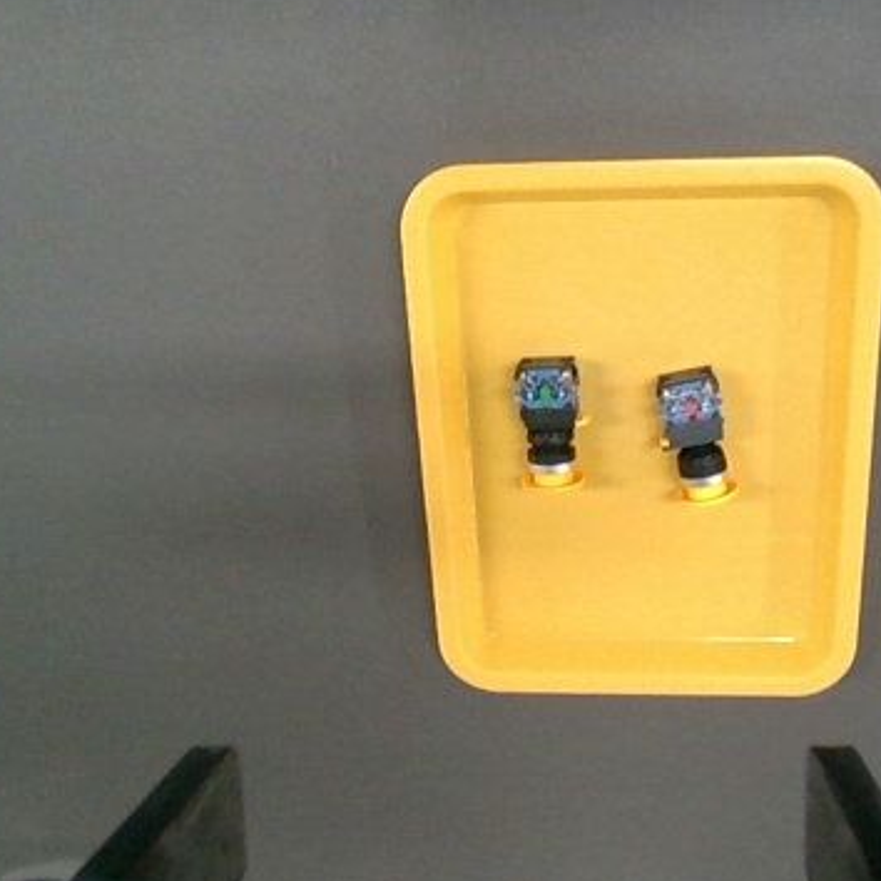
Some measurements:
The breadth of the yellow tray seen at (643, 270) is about 264 mm.
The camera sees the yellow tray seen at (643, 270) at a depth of 561 mm.
